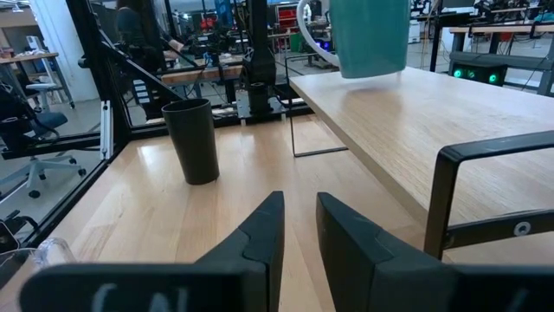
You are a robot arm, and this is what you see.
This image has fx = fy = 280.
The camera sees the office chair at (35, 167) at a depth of 0.602 m.
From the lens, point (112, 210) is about 0.422 m away.
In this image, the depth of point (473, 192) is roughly 0.120 m.
